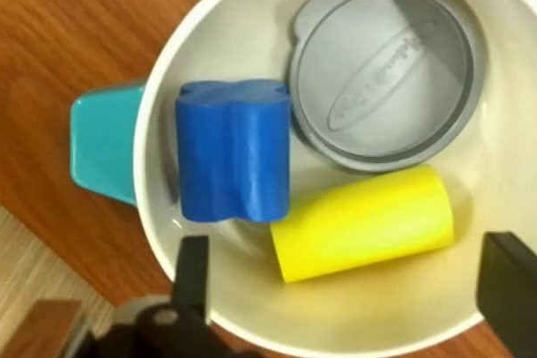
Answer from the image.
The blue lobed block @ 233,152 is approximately 0.04 m in width.
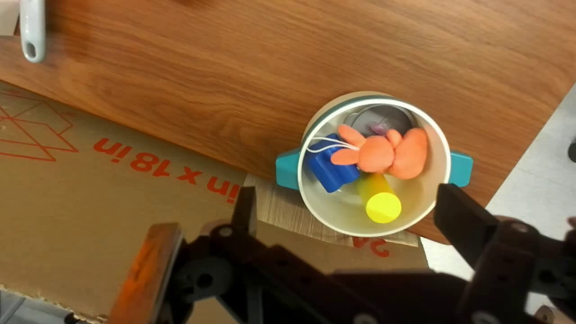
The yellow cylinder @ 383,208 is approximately 0.03 m in width.
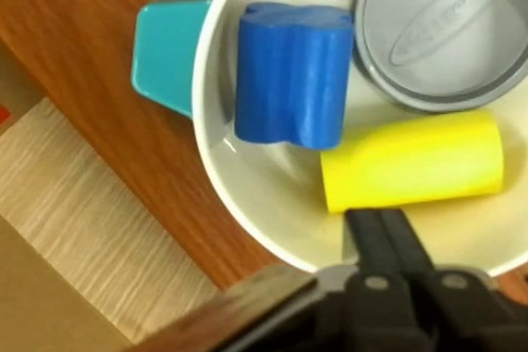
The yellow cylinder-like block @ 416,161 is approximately 0.03 m in width.
